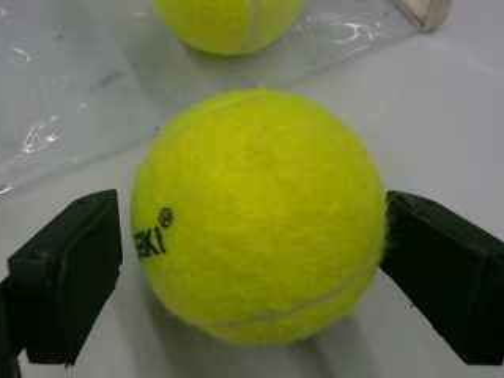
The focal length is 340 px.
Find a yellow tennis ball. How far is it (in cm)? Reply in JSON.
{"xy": [260, 224], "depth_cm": 6.4}
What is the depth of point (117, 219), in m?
0.088
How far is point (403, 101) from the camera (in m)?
0.152
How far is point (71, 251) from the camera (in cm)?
6.6
